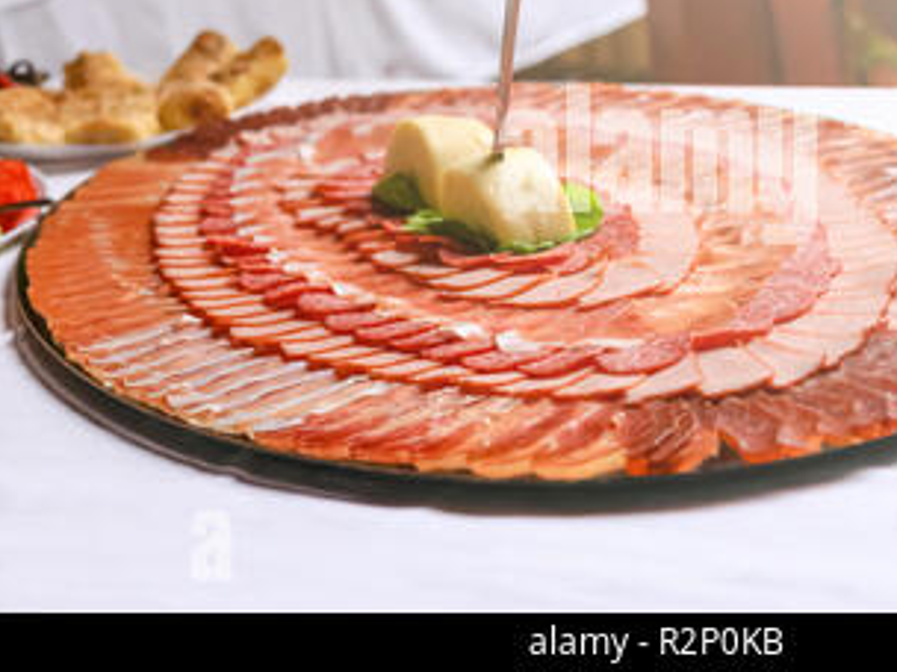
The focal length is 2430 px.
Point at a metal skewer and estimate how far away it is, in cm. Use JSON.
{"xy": [508, 42], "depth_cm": 126.2}
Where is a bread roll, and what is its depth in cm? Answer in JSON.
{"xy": [196, 84], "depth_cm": 158.3}
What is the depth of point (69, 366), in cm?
117.6
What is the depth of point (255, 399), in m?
1.12
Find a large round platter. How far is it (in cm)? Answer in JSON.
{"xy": [562, 343], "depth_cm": 114.5}
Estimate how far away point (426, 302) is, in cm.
121.3
